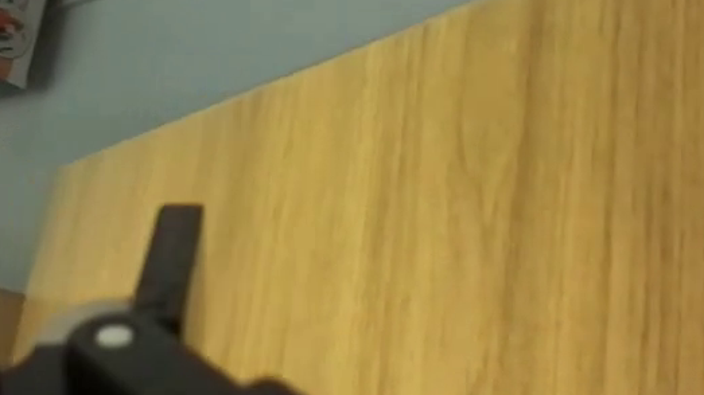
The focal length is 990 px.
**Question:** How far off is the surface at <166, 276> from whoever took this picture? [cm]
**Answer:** 13 centimeters

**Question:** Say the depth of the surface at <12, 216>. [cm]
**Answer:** 128 centimeters

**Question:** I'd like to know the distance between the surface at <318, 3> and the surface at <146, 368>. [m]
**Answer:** 0.90 meters

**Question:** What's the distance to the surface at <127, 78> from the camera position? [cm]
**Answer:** 118 centimeters

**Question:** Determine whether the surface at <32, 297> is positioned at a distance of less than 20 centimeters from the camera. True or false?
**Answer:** false

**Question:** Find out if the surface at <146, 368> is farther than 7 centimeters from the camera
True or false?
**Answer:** true

